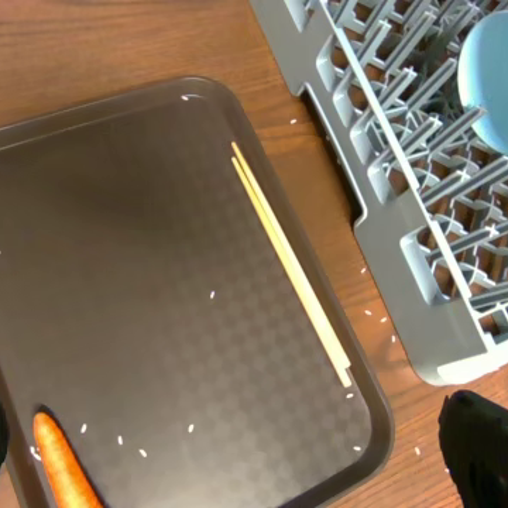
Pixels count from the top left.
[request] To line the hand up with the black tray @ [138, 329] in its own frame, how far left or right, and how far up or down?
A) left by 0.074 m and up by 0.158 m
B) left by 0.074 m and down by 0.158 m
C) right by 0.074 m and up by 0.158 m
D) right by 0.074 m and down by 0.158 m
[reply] B)
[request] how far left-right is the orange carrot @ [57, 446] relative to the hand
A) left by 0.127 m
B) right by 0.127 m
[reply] A)
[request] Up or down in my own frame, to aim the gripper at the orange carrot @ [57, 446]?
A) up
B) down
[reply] B)
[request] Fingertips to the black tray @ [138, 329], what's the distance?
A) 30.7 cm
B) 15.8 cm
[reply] A)
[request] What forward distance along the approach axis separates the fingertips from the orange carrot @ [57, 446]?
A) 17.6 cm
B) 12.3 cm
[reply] A)
